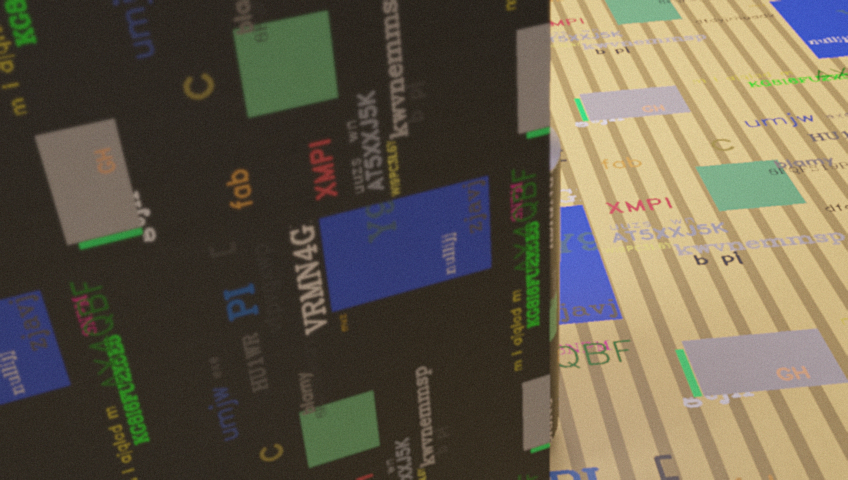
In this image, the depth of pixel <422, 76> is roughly 8.7 inches.
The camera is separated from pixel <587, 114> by 23.7 inches.
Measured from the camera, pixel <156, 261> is 8.7 inches away.
